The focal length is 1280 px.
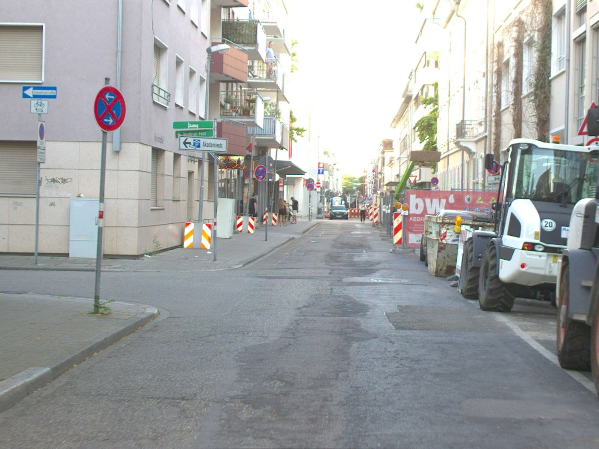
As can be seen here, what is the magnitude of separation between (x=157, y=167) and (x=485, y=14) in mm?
41220

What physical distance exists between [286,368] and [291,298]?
7455 mm

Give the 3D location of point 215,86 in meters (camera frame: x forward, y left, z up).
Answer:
(43.83, 2.87, 4.68)

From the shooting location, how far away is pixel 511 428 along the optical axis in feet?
27.8

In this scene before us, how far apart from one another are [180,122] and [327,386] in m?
26.0

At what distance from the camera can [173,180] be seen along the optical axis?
34931 mm

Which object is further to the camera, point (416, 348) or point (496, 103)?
point (496, 103)

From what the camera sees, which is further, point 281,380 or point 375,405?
point 281,380

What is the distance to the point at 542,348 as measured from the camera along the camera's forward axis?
1311 cm

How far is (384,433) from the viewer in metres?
8.09

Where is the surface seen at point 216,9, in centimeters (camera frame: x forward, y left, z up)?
(4378, 284, 729)

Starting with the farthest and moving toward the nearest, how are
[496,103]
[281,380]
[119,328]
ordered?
[496,103], [119,328], [281,380]

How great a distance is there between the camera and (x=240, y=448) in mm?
7701

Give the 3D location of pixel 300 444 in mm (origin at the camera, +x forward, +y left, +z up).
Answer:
(7737, -8, -1319)

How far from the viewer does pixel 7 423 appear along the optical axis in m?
8.53

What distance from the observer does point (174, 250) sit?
3153 centimetres

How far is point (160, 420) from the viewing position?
859cm

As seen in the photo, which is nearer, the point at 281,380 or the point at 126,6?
the point at 281,380

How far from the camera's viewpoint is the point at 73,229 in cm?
3072

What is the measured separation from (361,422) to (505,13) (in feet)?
177

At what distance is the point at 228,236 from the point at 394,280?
16857mm

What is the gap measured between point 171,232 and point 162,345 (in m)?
25.7

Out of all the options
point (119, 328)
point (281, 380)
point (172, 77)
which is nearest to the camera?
point (281, 380)
